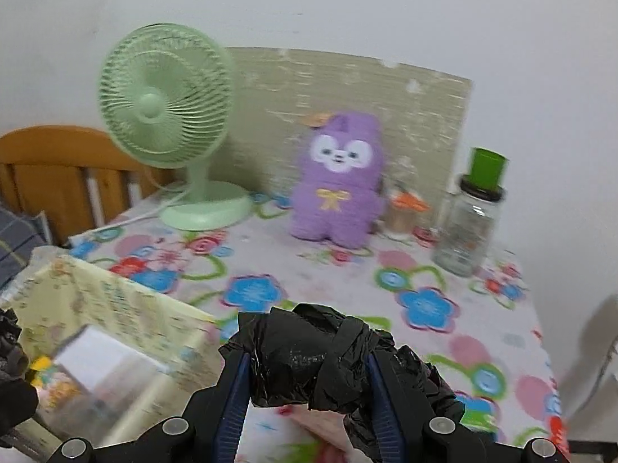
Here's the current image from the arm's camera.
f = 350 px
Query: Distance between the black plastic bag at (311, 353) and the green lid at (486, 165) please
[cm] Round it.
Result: 41 centimetres
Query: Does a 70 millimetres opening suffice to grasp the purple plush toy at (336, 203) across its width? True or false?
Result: false
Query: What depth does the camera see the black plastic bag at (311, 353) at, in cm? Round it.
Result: 11 centimetres
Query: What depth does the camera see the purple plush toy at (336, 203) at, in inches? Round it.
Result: 20 inches
